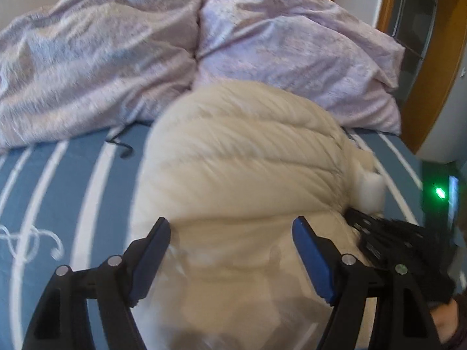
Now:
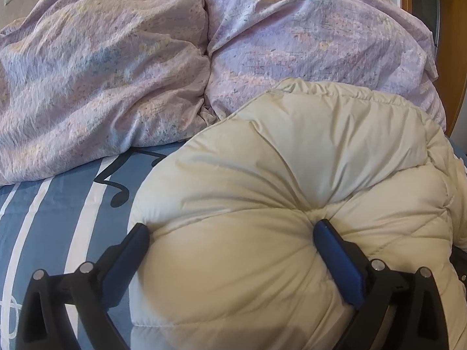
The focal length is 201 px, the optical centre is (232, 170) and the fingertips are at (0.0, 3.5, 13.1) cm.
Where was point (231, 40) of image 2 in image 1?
[213, 51]
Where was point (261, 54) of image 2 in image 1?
[232, 63]
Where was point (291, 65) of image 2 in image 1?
[251, 72]
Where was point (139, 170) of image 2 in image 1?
[141, 136]
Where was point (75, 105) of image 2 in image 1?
[94, 86]
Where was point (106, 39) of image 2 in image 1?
[124, 42]
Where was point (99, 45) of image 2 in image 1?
[119, 45]
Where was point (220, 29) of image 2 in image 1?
[206, 42]
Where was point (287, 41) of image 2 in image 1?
[252, 55]
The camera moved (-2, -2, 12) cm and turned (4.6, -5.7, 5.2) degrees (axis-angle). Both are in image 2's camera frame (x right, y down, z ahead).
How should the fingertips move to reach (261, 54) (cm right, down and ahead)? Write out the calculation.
Match in image 1: (232, 63)
Lens distortion: large, but it mostly cancels out here
With the camera's turn undone = (232, 63) rotated by (-4.6, 5.7, -5.2) degrees = (243, 82)
Parallax in y = 82 - 54 = 28 px
Pixels from centre = 82 - 170 = -88 px
Depth = (focal length * move down - pixels from centre * move ahead) / parallax = (201 * (-2) - (-88) * 12) / 28 = (-402 - (-1056)) / 28 = 654 / 28 = 23.4 cm
Right of the camera ≈ 4.0 cm
Down from the camera ≈ -15.4 cm
Offset = (right, down, depth) - fingertips = (4.0, -15.4, 23.4) - (0.0, 3.5, 13.1) = (4.0, -18.9, 10.3) cm
Would the fingertips close on that exact spot? no
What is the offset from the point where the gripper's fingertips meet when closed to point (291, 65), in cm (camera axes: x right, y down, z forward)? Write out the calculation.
Match in image 1: (251, 72)
Lens distortion: too large to triangulate
Depth by eye ≈ 22.4 cm
Right of the camera ≈ 7.6 cm
Down from the camera ≈ -13.4 cm
Offset = (right, down, depth) - fingertips = (7.6, -13.4, 22.4) - (0.0, 3.5, 13.1) = (7.6, -16.9, 9.3) cm
Would the fingertips close on that exact spot? no
